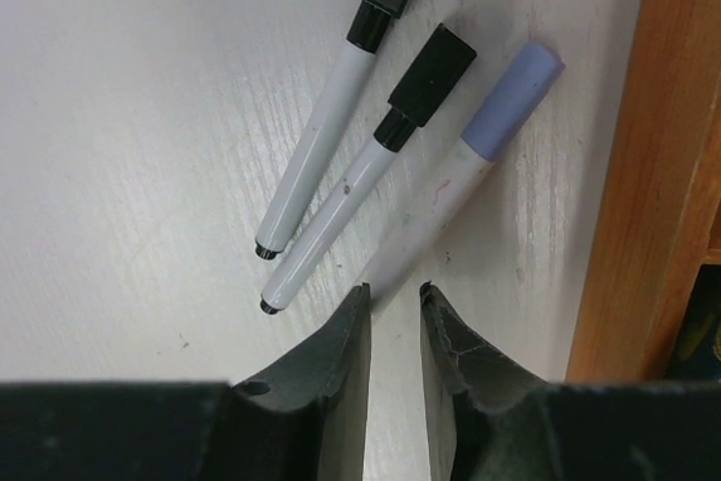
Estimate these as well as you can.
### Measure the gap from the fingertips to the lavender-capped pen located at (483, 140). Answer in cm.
Roughly 5.1 cm

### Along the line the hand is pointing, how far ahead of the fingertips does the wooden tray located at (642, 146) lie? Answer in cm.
Roughly 0.8 cm

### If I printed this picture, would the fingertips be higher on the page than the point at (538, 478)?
Yes

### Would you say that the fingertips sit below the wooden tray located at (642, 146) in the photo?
Yes

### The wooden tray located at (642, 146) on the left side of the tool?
No

